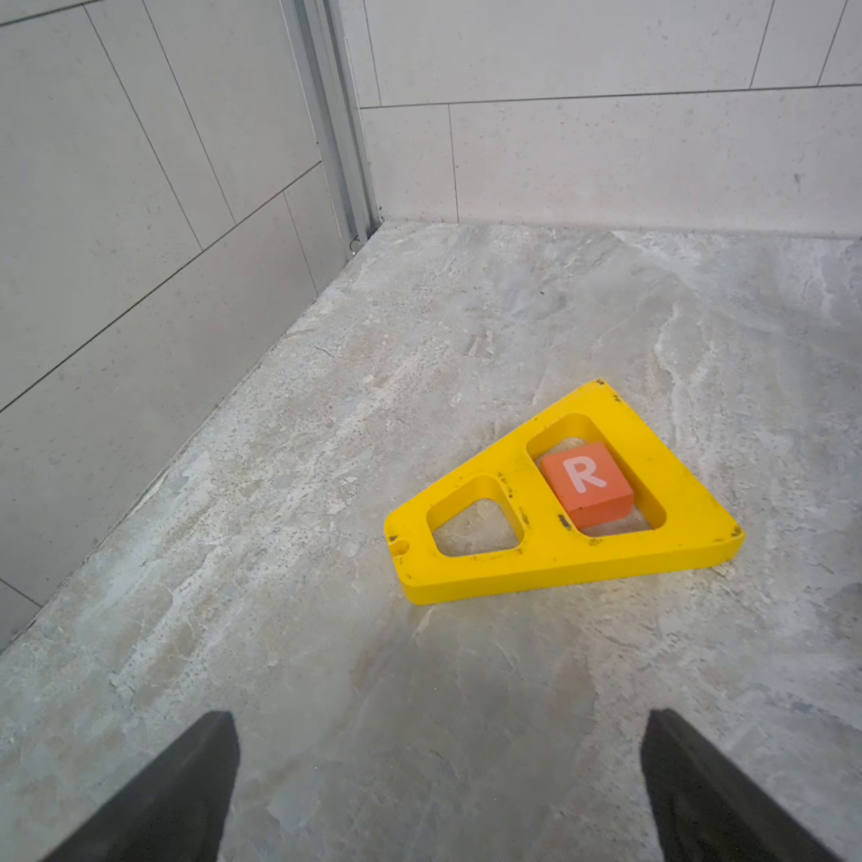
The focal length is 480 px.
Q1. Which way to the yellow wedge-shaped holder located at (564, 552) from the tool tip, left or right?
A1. right

